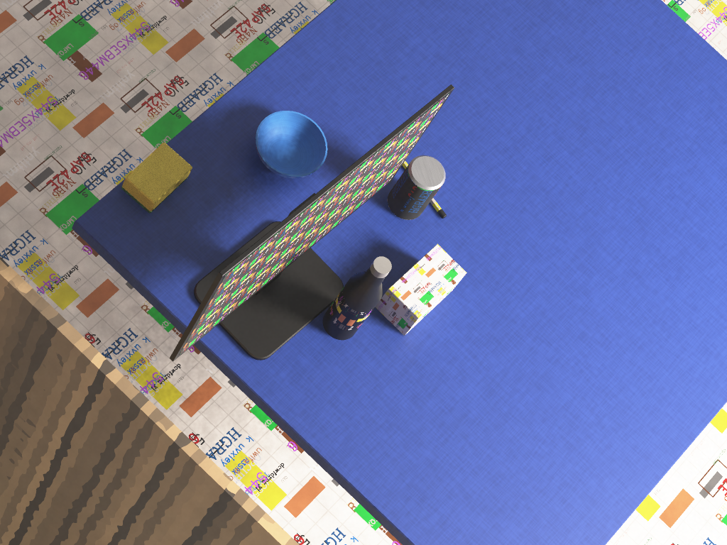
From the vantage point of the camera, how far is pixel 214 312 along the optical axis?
10.535 ft

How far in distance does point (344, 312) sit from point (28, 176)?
1303 millimetres

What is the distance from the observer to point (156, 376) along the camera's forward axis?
14.418 ft

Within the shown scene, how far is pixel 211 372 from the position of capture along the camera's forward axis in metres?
4.44

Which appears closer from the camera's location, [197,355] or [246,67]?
[197,355]

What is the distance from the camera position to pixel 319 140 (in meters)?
3.62

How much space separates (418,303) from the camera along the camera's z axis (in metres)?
3.49

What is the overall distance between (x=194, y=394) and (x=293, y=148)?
0.93 meters

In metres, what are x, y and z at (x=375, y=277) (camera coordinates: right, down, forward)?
(0.020, 0.008, 3.328)

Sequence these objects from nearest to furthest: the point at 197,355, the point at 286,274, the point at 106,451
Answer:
the point at 106,451 < the point at 286,274 < the point at 197,355

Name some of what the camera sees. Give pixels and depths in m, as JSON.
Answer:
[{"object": "can", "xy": [416, 187], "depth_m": 3.540}, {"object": "bottle", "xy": [356, 300], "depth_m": 3.379}]

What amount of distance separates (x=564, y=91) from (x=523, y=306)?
455 millimetres

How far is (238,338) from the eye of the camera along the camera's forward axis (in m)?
3.44

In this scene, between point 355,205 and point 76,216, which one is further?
point 76,216

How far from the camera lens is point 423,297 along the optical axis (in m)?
3.50

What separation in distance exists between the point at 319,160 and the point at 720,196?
77.3 cm

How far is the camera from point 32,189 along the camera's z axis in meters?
4.49

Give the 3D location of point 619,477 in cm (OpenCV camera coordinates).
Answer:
(42.9, 34.5, 355.3)
